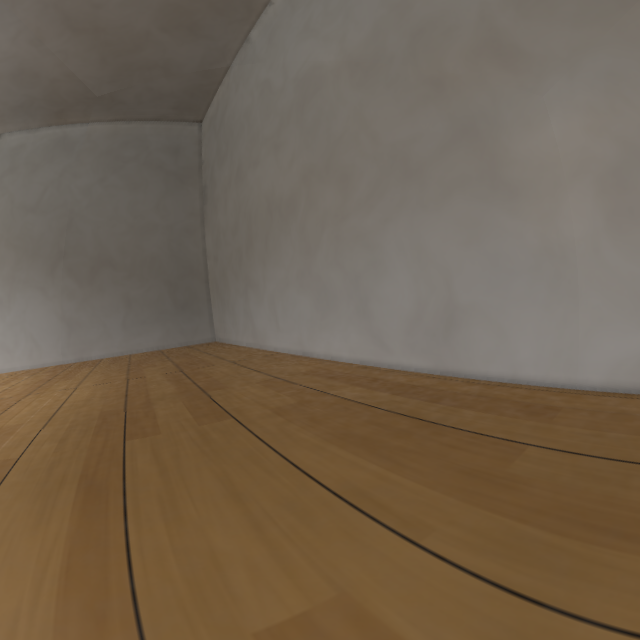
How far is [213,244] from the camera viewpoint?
159.05 inches

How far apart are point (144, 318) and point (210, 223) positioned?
1.534 metres

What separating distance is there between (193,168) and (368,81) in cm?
369.6

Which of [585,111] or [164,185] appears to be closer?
[585,111]

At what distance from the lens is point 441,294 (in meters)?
1.277

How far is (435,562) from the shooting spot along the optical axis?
0.341m

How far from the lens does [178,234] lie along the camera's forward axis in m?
4.180

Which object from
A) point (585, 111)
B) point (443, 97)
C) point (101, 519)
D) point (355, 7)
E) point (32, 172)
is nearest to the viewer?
point (101, 519)

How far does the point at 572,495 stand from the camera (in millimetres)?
382

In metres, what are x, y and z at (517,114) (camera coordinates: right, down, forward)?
(0.680, -0.708, 0.840)

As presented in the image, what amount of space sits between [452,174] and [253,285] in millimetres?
2179

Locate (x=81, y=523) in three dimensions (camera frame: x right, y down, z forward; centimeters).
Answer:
(-45.9, 39.1, 43.2)

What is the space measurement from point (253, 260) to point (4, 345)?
11.625 feet

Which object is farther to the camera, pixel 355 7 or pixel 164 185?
pixel 164 185

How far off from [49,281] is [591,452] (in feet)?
16.173

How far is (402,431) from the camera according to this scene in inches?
32.26

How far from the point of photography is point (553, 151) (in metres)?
0.774

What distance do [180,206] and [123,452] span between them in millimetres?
4170

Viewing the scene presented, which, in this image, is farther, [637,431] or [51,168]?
[51,168]

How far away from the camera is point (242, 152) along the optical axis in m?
2.914

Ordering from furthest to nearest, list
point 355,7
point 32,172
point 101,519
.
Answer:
1. point 32,172
2. point 355,7
3. point 101,519

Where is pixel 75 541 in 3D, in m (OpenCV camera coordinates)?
(-0.432, 0.391, 0.375)

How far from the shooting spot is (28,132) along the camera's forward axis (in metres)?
2.835
